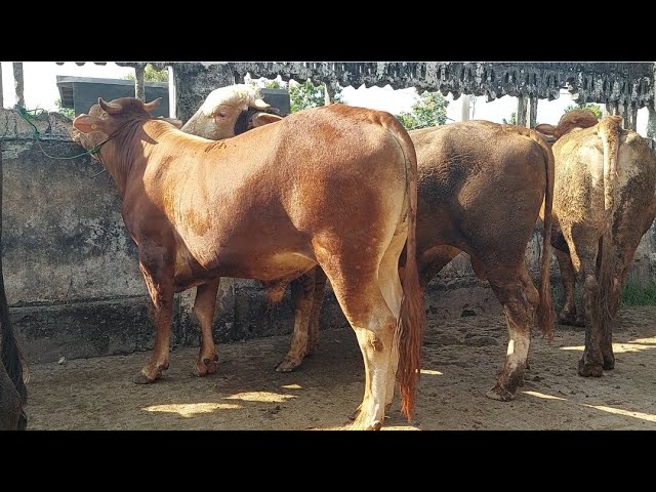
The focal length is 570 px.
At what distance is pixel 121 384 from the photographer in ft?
15.8

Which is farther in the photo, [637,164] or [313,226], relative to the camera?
[637,164]

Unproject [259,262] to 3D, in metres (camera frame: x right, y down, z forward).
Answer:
(-0.49, 0.12, 4.12)

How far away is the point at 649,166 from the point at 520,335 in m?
2.20

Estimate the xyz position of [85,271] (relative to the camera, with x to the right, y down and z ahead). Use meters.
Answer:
(-2.42, 0.25, 5.68)

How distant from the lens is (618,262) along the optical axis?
5320 millimetres

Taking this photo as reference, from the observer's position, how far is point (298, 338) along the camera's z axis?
5.31m

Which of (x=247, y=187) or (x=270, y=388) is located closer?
(x=247, y=187)

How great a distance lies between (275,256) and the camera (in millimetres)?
4012

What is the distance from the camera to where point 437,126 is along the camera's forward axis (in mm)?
5047

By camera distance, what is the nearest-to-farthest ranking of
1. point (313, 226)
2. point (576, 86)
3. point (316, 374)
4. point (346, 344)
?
point (313, 226), point (316, 374), point (346, 344), point (576, 86)

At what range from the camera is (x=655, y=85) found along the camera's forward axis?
9375mm

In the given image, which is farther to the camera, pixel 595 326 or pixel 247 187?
pixel 595 326

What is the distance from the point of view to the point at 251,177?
391 cm

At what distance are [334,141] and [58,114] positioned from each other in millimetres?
3478

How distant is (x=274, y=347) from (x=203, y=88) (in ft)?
9.71

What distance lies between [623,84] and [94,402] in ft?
30.1

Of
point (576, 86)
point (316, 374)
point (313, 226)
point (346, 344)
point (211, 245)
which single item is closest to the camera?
point (313, 226)

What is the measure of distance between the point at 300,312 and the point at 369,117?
7.51ft

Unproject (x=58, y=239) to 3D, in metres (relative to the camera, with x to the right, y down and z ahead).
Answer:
(-2.65, -0.07, 5.61)

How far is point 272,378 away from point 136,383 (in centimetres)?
114

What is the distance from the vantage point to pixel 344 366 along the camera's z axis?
5297 mm

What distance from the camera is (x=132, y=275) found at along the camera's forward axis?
19.2ft
